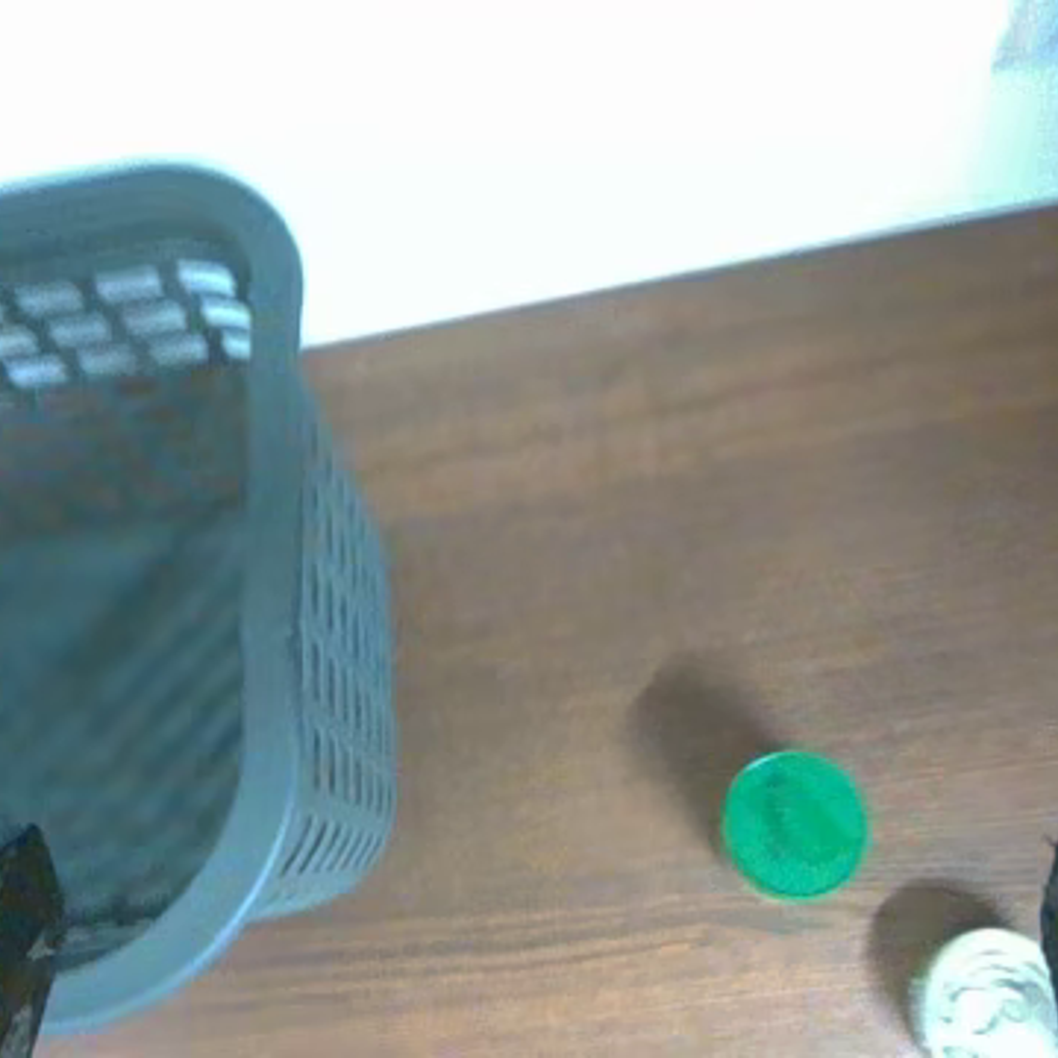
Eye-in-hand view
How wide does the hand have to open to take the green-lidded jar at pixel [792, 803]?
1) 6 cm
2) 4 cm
1) 6 cm
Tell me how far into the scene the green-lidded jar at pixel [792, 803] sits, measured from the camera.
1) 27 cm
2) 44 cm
2) 44 cm
